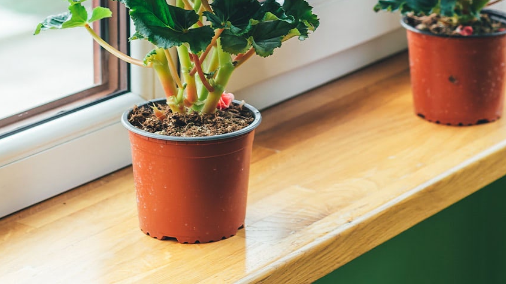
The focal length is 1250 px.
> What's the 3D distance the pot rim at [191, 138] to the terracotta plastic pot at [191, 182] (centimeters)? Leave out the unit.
4.5
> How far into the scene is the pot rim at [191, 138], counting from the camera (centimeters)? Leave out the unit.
107.8
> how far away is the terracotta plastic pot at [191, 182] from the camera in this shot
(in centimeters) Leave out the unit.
109.8
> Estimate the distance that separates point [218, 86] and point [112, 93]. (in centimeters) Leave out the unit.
22.2
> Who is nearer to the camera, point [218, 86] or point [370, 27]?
point [218, 86]
